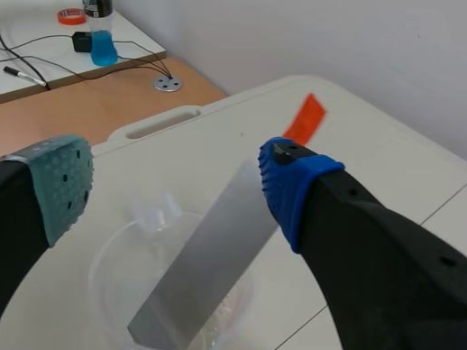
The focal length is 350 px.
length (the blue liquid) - 8.8cm
